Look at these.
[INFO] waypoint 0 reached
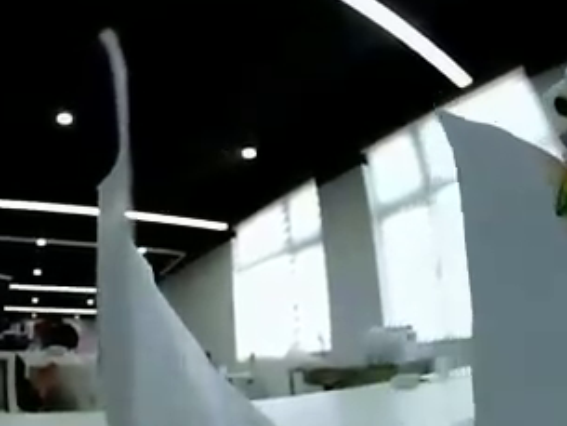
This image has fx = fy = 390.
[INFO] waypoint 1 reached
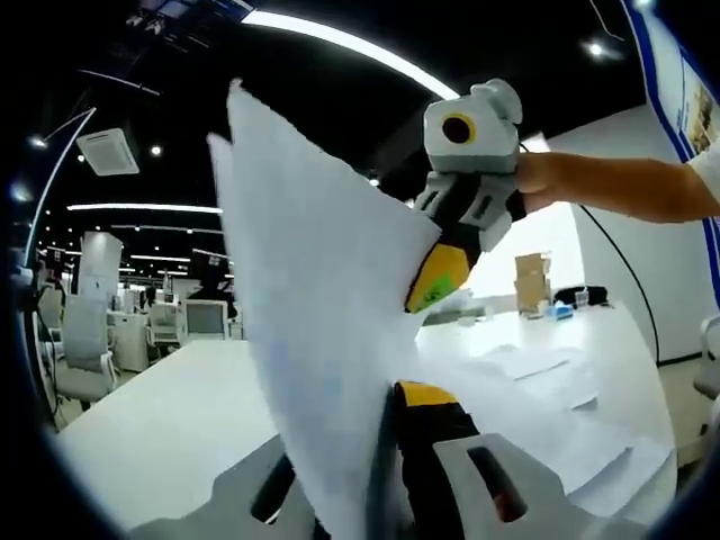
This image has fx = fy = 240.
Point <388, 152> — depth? 2.97m.
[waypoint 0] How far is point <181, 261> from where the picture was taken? 5.95m.
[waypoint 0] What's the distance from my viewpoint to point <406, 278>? 3.01m.
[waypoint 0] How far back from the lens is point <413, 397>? 0.92m.
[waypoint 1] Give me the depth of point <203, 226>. 4.05m.
